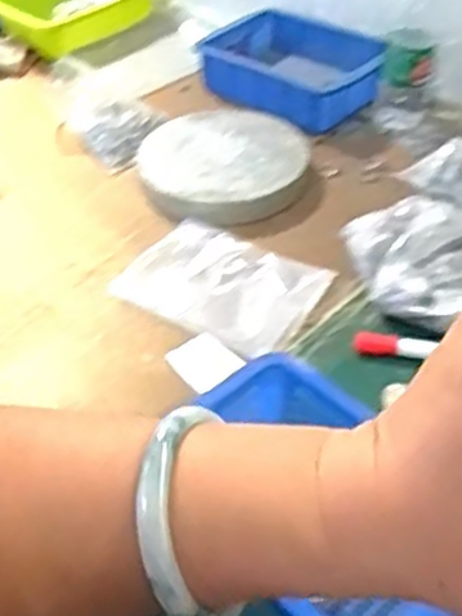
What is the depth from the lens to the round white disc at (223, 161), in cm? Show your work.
Edge pixels: (136, 165), (310, 165)
True size across the view ≈ 21.8 cm
Size in pixels = 310 − 136 = 174 px
Focal length ≈ 810 px
Depth = focal length × true size / size in pixels = 810 × 21.8 / 174 = 101.5 cm
